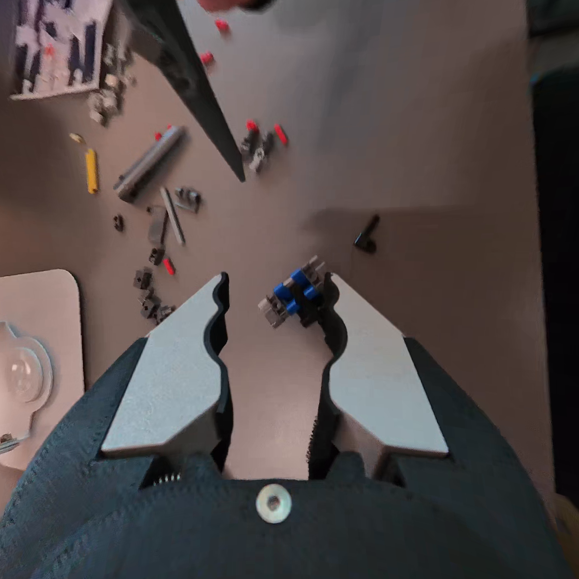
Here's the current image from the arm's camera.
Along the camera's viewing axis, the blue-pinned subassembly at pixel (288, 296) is 7.9 inches out.
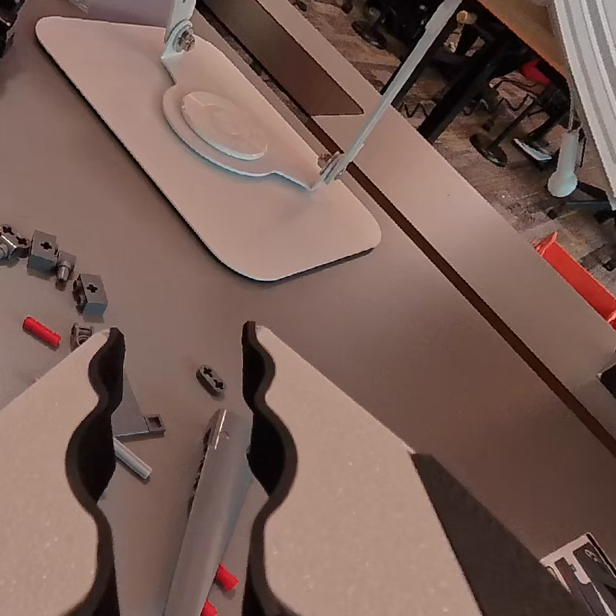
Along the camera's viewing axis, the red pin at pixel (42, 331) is 8.6 inches out.
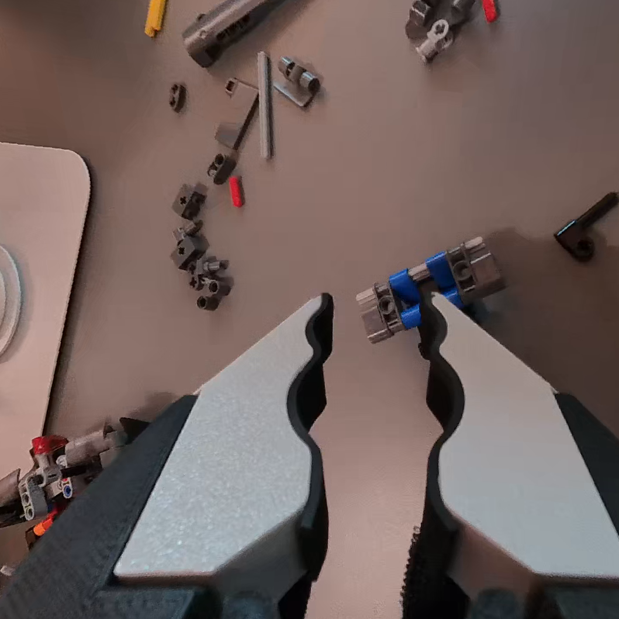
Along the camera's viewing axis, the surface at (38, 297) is 13.5 inches out.
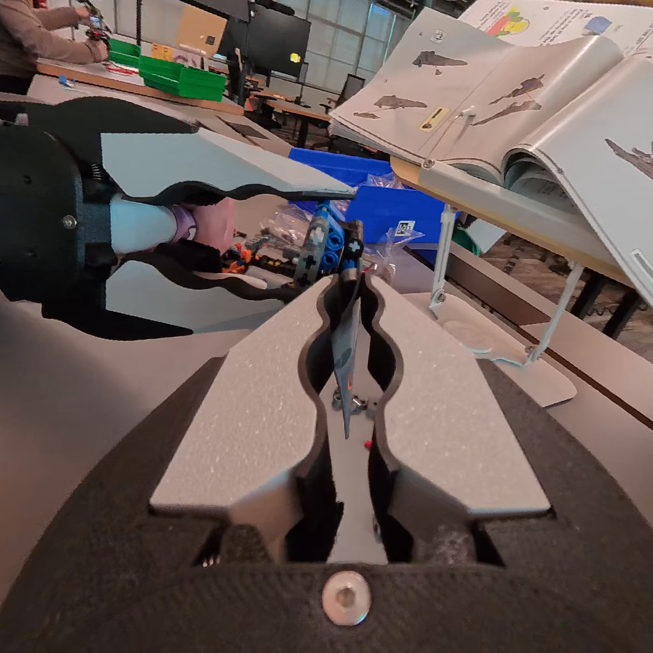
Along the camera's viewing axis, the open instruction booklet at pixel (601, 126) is 12.2 inches out.
